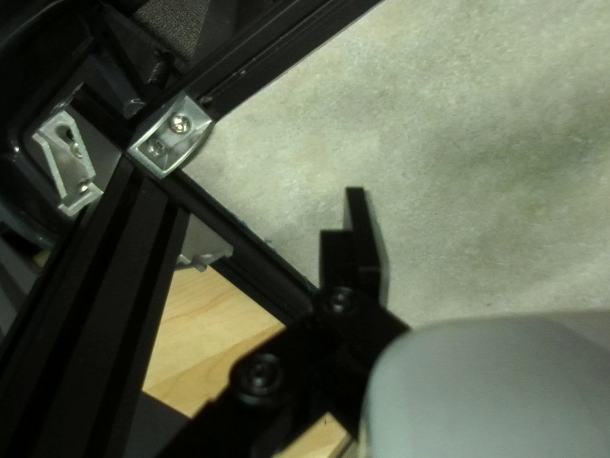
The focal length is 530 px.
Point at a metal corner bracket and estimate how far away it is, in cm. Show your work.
Position in the image: (171, 135)
Edges: (142, 164), (199, 106)
Size in the image = √((199 - 142)² + (164 - 106)²) = 81 px
Physical size ≈ 3.5 cm
Depth = focal length · physical size / size in the image = 530 · 3.5 / 81 = 22.9 cm
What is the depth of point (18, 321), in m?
0.151
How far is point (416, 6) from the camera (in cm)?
20.1
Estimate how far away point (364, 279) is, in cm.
11.0
